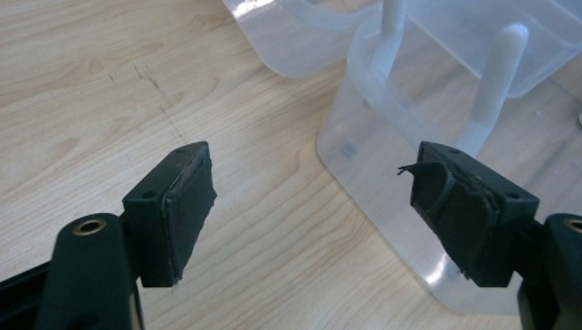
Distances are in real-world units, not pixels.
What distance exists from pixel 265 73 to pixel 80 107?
14.9cm

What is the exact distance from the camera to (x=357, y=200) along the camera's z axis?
0.742 ft

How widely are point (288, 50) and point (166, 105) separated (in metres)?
0.126

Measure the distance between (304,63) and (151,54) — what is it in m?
0.135

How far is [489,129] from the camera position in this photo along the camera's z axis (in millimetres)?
129

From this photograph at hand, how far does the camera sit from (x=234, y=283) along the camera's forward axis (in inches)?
7.39

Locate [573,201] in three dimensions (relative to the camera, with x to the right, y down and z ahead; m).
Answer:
(0.256, 0.033, 0.268)

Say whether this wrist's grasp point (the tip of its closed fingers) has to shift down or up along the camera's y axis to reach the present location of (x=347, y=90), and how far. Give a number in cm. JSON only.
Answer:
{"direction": "up", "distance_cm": 4.2}

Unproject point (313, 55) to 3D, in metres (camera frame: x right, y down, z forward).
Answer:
(0.022, -0.106, 0.289)

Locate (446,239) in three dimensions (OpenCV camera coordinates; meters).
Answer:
(0.046, 0.022, 0.087)

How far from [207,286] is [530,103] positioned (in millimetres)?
367

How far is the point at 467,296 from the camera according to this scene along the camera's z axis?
0.208 metres

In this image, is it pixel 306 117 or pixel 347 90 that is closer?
pixel 347 90

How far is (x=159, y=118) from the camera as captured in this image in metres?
0.231

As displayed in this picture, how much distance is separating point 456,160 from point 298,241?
0.137 m

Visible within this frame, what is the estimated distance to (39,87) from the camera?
0.737ft

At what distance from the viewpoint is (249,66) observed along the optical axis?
0.887 feet

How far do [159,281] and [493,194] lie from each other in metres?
0.087

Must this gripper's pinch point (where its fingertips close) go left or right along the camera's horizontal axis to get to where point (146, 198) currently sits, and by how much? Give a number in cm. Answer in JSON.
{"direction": "left", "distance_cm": 3.9}

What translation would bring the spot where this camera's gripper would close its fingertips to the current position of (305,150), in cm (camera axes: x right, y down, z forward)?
(0.7, -0.7, 13.3)

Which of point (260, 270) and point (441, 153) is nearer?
point (441, 153)

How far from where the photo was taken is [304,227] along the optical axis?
212mm

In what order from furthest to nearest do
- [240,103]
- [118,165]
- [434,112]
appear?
[434,112], [240,103], [118,165]

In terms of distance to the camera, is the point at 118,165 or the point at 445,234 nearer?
the point at 445,234

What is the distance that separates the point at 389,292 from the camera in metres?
0.203

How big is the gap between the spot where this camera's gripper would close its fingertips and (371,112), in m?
0.081

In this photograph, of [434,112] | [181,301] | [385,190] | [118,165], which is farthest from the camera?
[434,112]
